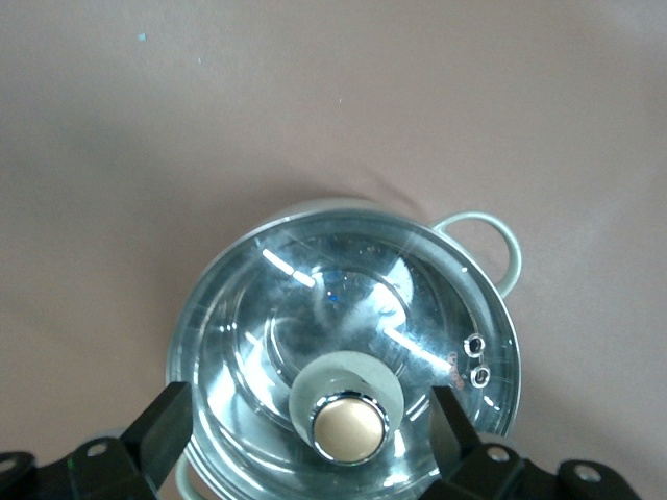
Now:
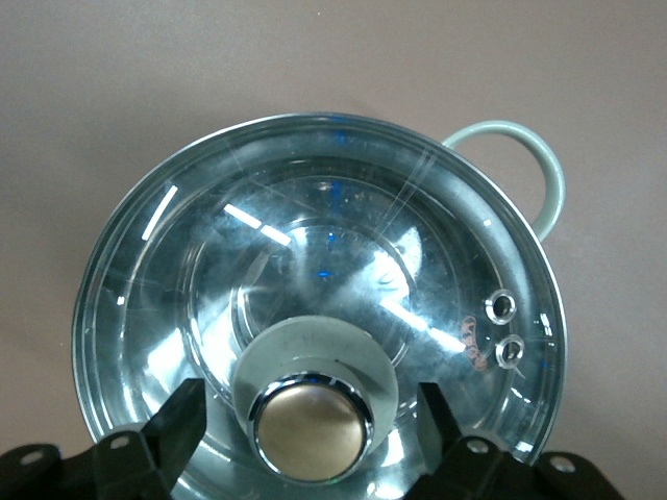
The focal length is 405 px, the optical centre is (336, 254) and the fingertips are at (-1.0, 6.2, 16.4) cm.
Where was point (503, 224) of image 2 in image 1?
[478, 286]
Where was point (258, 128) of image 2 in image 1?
[310, 217]
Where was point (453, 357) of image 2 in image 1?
[441, 379]
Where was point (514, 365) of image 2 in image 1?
[483, 385]
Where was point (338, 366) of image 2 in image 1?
[364, 385]
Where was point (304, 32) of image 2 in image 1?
[328, 115]
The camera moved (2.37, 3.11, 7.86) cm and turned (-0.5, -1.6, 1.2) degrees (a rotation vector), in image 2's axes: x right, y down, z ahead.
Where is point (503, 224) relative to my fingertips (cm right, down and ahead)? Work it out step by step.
Match in image 1: (478, 286)
Lens distortion: small
With the camera's turn undone = (478, 286) rotated by (0.5, 1.6, -1.2) degrees = (491, 280)
Parallax in y = 280 - 224 = 56 px
Pixels from centre = 280 - 254 = 26 px
Depth = (focal length * move down - pixels from centre * move ahead) / parallax = (405 * 3.11 - 26 * 7.86) / 56 = (1259.55 - 204.36) / 56 = 1055.19 / 56 = 18.8 cm
Right of the camera = (x - centre x) * depth / focal length = (503 - 336) * 18.8 / 405 = 7.8 cm
Down from the camera = (y - centre y) * depth / focal length = (224 - 254) * 18.8 / 405 = -1.4 cm
Offset = (right, down, depth) - fingertips = (7.8, -1.4, 18.8) - (-1.0, 6.2, 16.4) = (8.8, -7.6, 2.4) cm
If I closed now, would that point be between the fingertips? no
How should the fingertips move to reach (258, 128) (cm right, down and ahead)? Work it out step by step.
Match in image 1: (310, 217)
Lens distortion: small
With the camera's turn undone = (310, 217) rotated by (0.5, 1.6, -1.2) degrees = (321, 214)
Parallax in y = 214 - 128 = 86 px
Pixels from centre = 214 - 254 = -40 px
Depth = (focal length * move down - pixels from centre * move ahead) / parallax = (405 * 3.11 - (-40) * 7.86) / 86 = (1259.55 - (-314.4)) / 86 = 1573.95 / 86 = 18.3 cm
Right of the camera = (x - centre x) * depth / focal length = (258 - 336) * 18.3 / 405 = -3.5 cm
Down from the camera = (y - centre y) * depth / focal length = (128 - 254) * 18.3 / 405 = -5.7 cm
Offset = (right, down, depth) - fingertips = (-3.5, -5.7, 18.3) - (-1.0, 6.2, 16.4) = (-2.5, -11.9, 1.9) cm
If I closed now, would that point be between the fingertips? no
